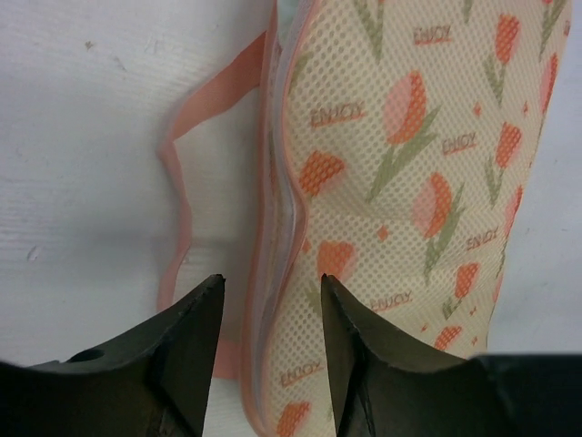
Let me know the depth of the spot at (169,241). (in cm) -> 17.7 centimetres
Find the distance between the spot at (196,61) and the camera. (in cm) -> 16.0 centimetres
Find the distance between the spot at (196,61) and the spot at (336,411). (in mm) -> 152 millimetres
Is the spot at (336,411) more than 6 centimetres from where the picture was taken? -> yes
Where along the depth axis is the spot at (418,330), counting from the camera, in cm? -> 19.5 centimetres
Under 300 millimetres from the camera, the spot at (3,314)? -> yes
